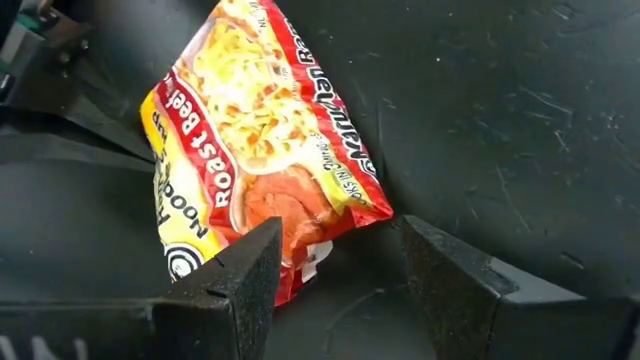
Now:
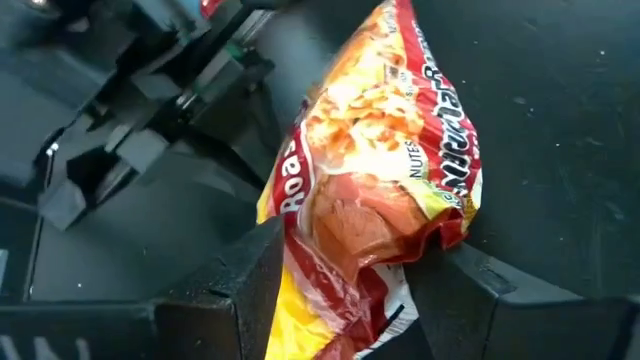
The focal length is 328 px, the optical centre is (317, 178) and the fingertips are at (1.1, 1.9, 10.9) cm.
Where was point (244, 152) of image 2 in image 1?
[82, 120]
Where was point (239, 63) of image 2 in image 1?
[38, 34]
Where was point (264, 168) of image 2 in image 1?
[114, 132]
